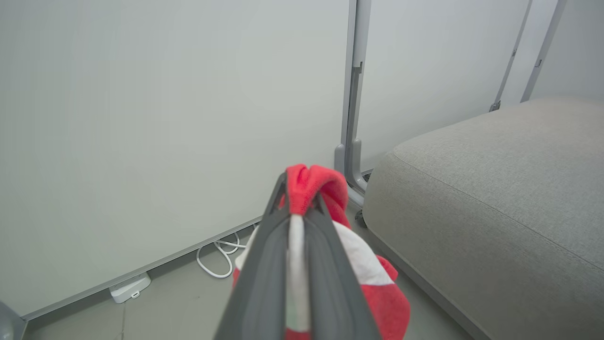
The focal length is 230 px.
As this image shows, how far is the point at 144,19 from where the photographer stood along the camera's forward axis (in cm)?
39.8

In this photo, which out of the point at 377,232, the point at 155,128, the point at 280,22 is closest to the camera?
the point at 155,128

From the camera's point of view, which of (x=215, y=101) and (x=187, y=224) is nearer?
(x=215, y=101)

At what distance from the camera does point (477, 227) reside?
1.245 ft

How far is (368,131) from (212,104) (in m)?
0.563

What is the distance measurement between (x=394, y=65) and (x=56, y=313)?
4.015ft

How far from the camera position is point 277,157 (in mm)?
685

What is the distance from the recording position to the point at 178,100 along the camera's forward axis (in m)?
0.484

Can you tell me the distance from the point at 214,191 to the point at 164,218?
0.441ft

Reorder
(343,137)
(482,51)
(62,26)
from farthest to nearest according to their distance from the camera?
(482,51) > (343,137) > (62,26)

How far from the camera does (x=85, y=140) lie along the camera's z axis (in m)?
0.424

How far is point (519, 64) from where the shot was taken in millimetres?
1094

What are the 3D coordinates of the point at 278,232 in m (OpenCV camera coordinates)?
(-0.008, 0.022, 0.073)

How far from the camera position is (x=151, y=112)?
1.531ft

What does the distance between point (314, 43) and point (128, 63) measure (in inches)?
16.39

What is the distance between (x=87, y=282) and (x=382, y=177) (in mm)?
763

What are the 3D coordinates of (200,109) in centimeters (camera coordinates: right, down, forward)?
(-22.8, -12.0, 51.5)

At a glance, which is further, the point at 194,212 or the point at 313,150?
the point at 313,150

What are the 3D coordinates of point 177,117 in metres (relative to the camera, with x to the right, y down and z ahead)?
(-0.271, -0.100, 0.496)

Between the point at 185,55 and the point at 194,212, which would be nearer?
the point at 185,55

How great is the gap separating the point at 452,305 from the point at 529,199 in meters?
0.257

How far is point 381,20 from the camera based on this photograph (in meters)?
0.668

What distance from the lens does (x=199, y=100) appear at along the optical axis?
506mm
